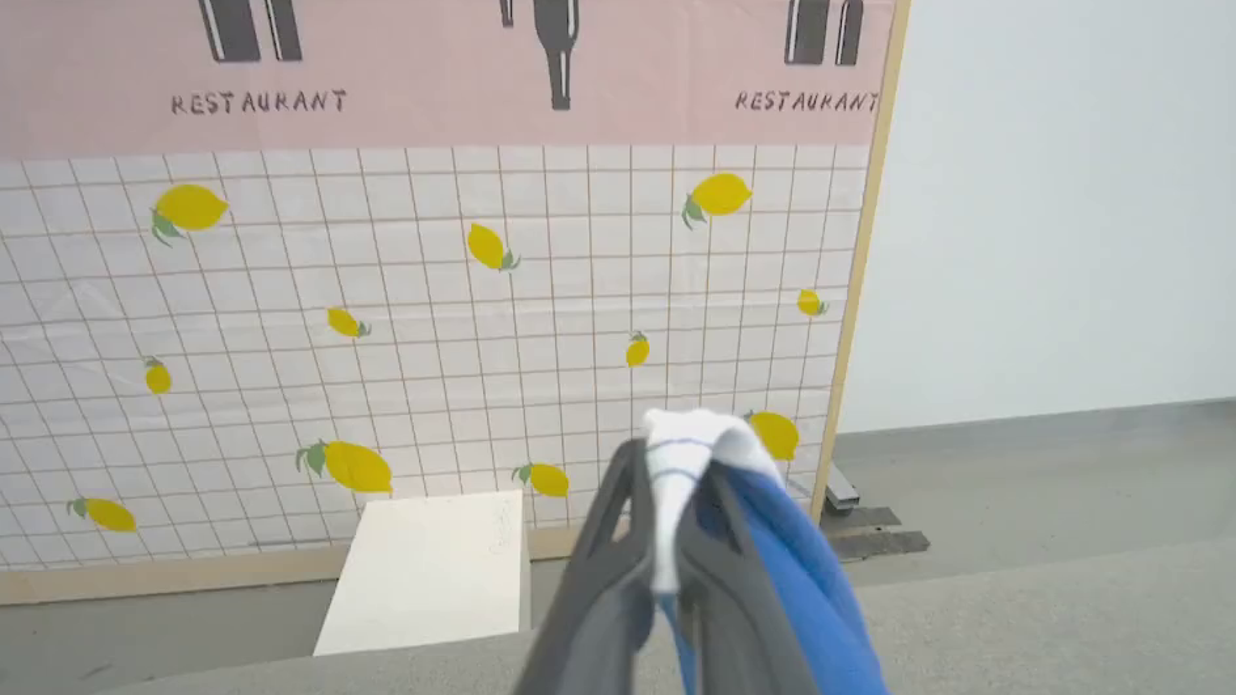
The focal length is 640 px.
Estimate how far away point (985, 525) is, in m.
1.093
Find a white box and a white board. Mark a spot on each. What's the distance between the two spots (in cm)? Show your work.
White box: at (430, 575), depth ≈ 78.7 cm
White board: at (1109, 187), depth ≈ 103.8 cm
Gap across the image ≈ 119.4 cm
Depth gap = 103.8 − 78.7 = 25.1 cm
Distance = √(gap across the image² + depth gap²) = √(119.4² + 25.1²) = 122.0 cm
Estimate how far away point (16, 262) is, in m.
0.666
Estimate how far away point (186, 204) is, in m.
0.668
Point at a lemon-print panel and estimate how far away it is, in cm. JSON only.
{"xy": [325, 331], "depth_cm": 76.5}
